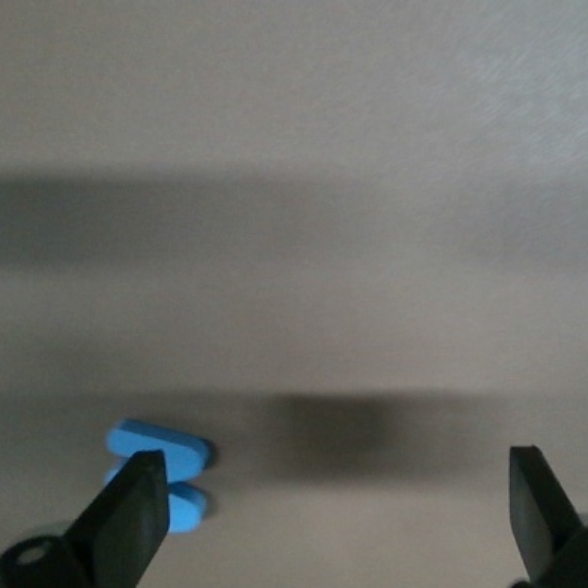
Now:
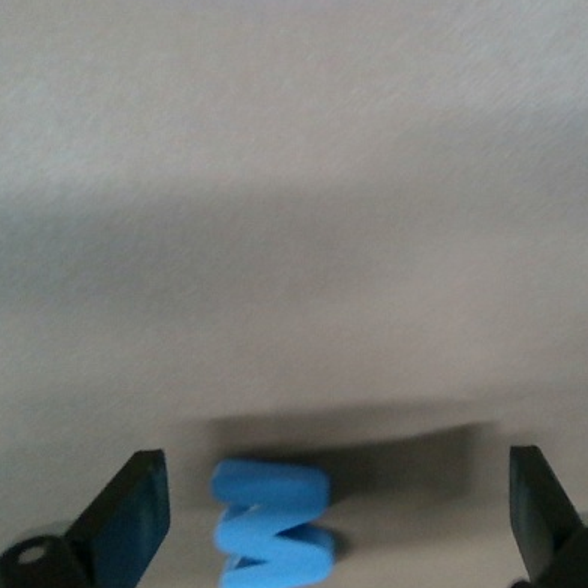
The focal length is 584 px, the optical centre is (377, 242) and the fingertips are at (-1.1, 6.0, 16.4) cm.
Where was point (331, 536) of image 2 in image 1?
[203, 495]
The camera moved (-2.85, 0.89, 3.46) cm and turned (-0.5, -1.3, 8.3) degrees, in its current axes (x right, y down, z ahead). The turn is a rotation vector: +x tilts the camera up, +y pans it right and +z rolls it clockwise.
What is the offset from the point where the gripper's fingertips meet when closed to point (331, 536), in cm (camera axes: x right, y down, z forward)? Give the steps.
Match in image 1: (203, 495)
Lens distortion: small
With the camera's turn undone = (203, 495) rotated by (0.5, 1.3, -8.3) degrees = (255, 509)
Disparity in x = 255 - 331 = -76 px
Pixels from centre = 255 - 377 = -122 px
Depth = (focal length * move right - pixels from centre * move ahead) / disparity = (584 * (-2.85) - (-122) * 3.46) / (-76) = (-1664.4 - (-422.12)) / (-76) = -1242.28 / (-76) = 16.3 cm
Right of the camera = (x - centre x) * depth / focal length = (331 - 377) * 16.3 / 584 = -1.3 cm
Down from the camera = (y - centre y) * depth / focal length = (536 - 242) * 16.3 / 584 = 8.2 cm
Offset = (right, down, depth) - fingertips = (-1.3, 8.2, 16.3) - (-1.1, 6.0, 16.4) = (-0.2, 2.2, -0.1) cm
Between the fingers? no
